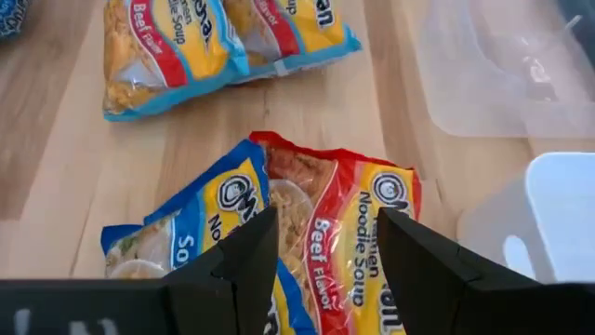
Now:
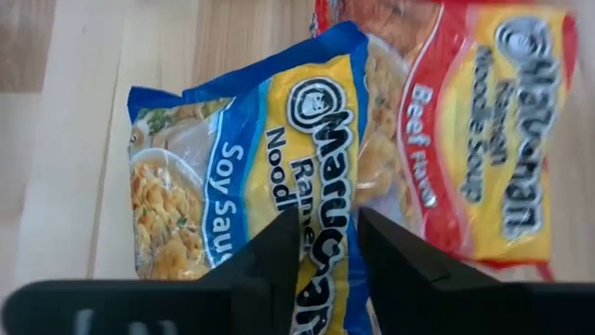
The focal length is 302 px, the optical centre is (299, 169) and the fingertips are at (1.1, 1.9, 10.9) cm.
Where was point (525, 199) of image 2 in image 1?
[393, 303]
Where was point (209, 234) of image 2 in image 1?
out of view
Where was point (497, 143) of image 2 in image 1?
[373, 261]
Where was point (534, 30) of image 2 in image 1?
[395, 181]
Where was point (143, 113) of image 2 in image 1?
[114, 243]
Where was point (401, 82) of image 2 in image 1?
[307, 215]
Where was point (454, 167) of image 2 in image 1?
[344, 280]
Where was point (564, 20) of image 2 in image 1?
[413, 176]
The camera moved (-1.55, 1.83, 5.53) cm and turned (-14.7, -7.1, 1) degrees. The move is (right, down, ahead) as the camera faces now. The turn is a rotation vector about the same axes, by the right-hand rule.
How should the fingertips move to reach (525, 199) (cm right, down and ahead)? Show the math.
Same point in image 1: (393, 303)
Lens distortion: small
Without the rotation = (393, 303) rotated by (14.7, 7.1, -1) degrees = (429, 220)
Disparity in x = 429 - 525 = -96 px
Pixels from centre = 429 - 299 = 130 px
Depth = (focal length * move right - pixels from centre * move ahead) / disparity = (302 * (-1.55) - 130 * 5.53) / (-96) = (-468.1 - 718.9) / (-96) = -1187 / (-96) = 12.4 cm
Right of the camera = (x - centre x) * depth / focal length = (525 - 299) * 12.4 / 302 = 9.3 cm
Down from the camera = (y - centre y) * depth / focal length = (199 - 169) * 12.4 / 302 = 1.2 cm
From the fingertips = (right, down, depth) - fingertips = (9.3, 1.2, 12.4) - (1.1, 1.9, 10.9) = (8.2, -0.7, 1.5) cm
Between the fingers? no
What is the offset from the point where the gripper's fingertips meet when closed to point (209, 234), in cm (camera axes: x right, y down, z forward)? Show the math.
Same point in image 1: out of view, so can't triangulate
Estimated depth ≈ 11.3 cm
Right of the camera = (x - centre x) * depth / focal length = (209 - 299) * 11.3 / 302 = -3.4 cm
Down from the camera = (y - centre y) * depth / focal length = (234 - 169) * 11.3 / 302 = 2.4 cm
From the fingertips = (right, down, depth) - fingertips = (-3.4, 2.4, 11.3) - (1.1, 1.9, 10.9) = (-4.5, 0.5, 0.4) cm
Between the fingers? maybe
